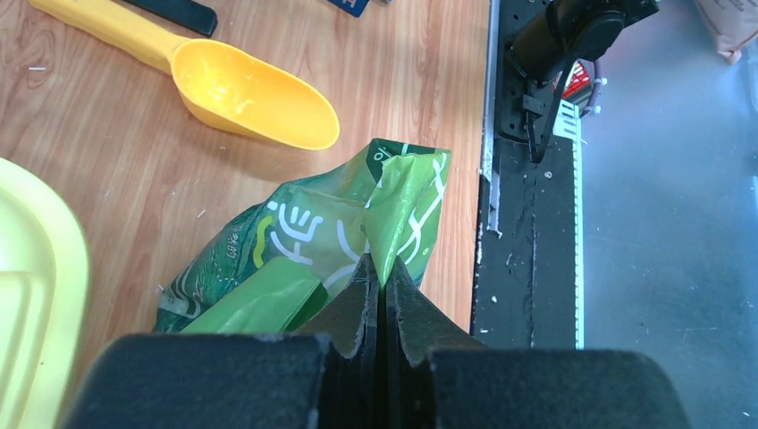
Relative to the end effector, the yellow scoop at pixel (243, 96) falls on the left.
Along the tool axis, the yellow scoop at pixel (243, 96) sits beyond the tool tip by 173 mm.
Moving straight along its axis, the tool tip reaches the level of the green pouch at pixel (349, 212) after 16 mm.
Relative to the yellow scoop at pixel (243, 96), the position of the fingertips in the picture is lower.
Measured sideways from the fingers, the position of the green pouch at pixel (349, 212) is 13 mm left.
